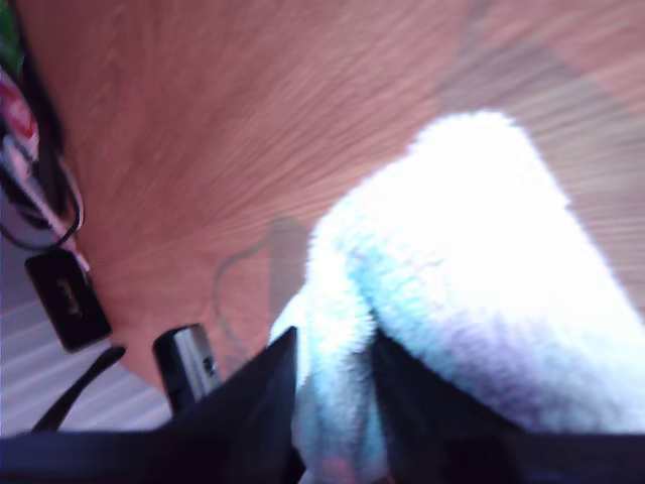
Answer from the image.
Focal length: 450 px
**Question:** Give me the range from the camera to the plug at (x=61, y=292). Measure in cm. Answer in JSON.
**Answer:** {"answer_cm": 69.7}

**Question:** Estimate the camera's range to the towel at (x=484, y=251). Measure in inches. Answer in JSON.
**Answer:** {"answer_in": 3.8}

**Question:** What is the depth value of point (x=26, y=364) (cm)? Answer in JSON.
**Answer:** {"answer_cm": 77.8}

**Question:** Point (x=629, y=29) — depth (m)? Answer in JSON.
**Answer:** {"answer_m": 0.072}

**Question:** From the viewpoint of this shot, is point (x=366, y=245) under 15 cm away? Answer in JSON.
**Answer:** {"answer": true}

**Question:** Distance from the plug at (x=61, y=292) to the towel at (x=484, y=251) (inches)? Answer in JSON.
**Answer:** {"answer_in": 29.5}

